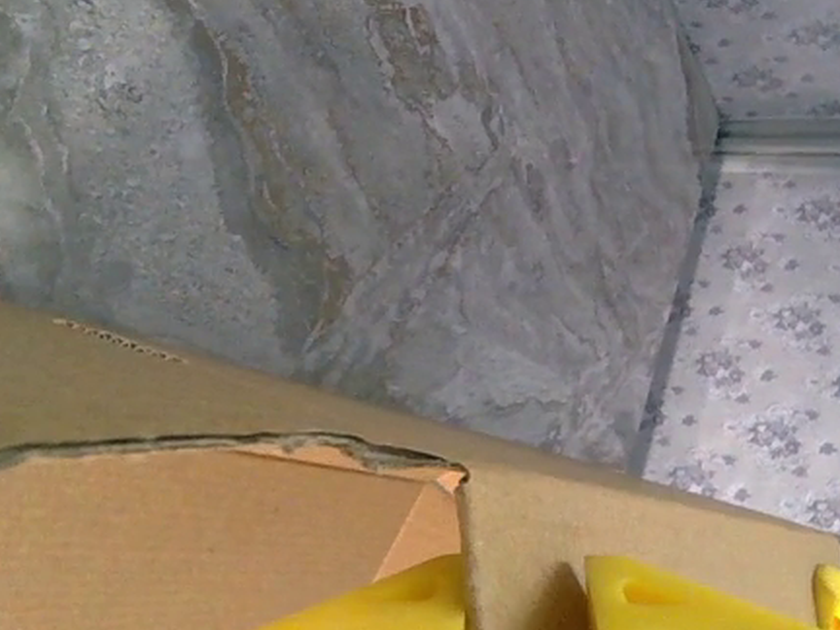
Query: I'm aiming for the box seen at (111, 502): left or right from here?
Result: left
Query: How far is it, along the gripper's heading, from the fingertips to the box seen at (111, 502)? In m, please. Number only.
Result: 0.114
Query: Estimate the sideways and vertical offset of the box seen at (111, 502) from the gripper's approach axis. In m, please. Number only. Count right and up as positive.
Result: [-0.127, -0.082]
